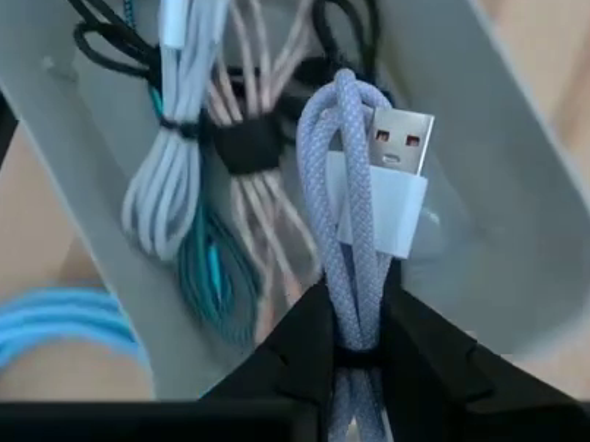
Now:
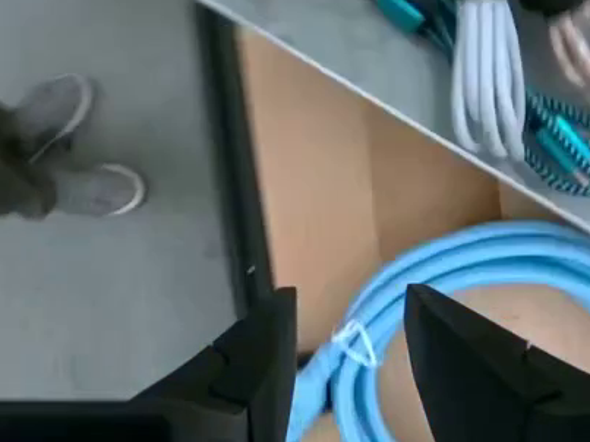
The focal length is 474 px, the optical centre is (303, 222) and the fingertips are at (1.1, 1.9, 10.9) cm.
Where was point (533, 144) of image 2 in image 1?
[191, 256]
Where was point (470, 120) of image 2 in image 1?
[134, 212]
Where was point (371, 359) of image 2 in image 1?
out of view
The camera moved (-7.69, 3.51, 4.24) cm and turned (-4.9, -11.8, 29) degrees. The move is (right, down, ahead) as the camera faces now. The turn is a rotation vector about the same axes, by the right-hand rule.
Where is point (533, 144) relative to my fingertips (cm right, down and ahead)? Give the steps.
Match in image 1: (191, 256)
Lens distortion: small
Corrected for the turn = (191, 256) rotated by (4.9, 11.8, -29) degrees = (307, 241)
Parallax in x = 307 - 533 = -226 px
Pixels from centre = 307 - 303 = 4 px
Depth = (focal length * move right - pixels from centre * move ahead) / parallax = (474 * (-7.69) - 4 * 4.24) / (-226) = (-3645.06 - 16.96) / (-226) = -3662.02 / (-226) = 16.2 cm
Right of the camera = (x - centre x) * depth / focal length = (533 - 303) * 16.2 / 474 = 7.9 cm
Down from the camera = (y - centre y) * depth / focal length = (144 - 222) * 16.2 / 474 = -2.7 cm
From the fingertips = (right, down, depth) - fingertips = (7.9, -2.7, 16.2) - (1.1, 1.9, 10.9) = (6.8, -4.6, 5.3) cm
If I closed now, would that point be between the fingertips? no
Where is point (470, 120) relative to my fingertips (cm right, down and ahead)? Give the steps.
Match in image 1: (134, 212)
Lens distortion: small
Corrected for the turn = (134, 212) rotated by (4.9, 11.8, -29) degrees = (240, 230)
Parallax in x = 240 - 470 = -230 px
Pixels from centre = 240 - 303 = -63 px
Depth = (focal length * move right - pixels from centre * move ahead) / parallax = (474 * (-7.69) - (-63) * 4.24) / (-230) = (-3645.06 - (-267.12)) / (-230) = -3377.94 / (-230) = 14.7 cm
Right of the camera = (x - centre x) * depth / focal length = (470 - 303) * 14.7 / 474 = 5.2 cm
Down from the camera = (y - centre y) * depth / focal length = (120 - 222) * 14.7 / 474 = -3.2 cm
From the fingertips = (right, down, depth) - fingertips = (5.2, -3.2, 14.7) - (1.1, 1.9, 10.9) = (4.1, -5.1, 3.8) cm
If I closed now, would that point be between the fingertips? no
